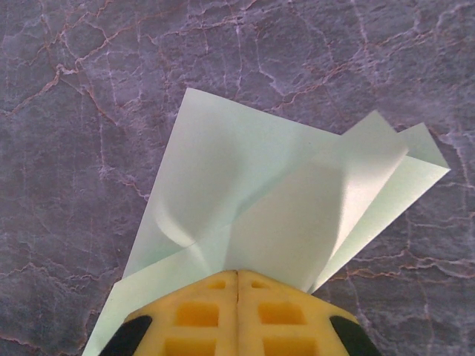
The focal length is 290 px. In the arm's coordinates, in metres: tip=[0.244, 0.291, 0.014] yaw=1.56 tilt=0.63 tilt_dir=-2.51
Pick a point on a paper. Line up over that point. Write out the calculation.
Paper: pixel (261, 192)
Where the gripper would land: (242, 283)
Error right in the image ≈ 0.007 m
Error up in the image ≈ 0.029 m
Image right, in the arm's axes = (cos(yaw), sin(yaw)) = (cos(1.56), sin(1.56)) = (0.011, 1.000)
Image up, in the arm's axes = (-sin(yaw), cos(yaw)) = (-1.000, 0.011)
Move = error right × image right + error up × image up = 0.007 × (0.011, 1.000) + 0.029 × (-1.000, 0.011) = (-0.029, 0.007) m
Target = tip + move = (0.244, 0.291) + (-0.029, 0.007) = (0.215, 0.298) m
Distance to move = √((-0.029)² + 0.007²) = 0.030 m
Already lined up (within 0.02 m)? 0.030 ≥ 0.02, so no
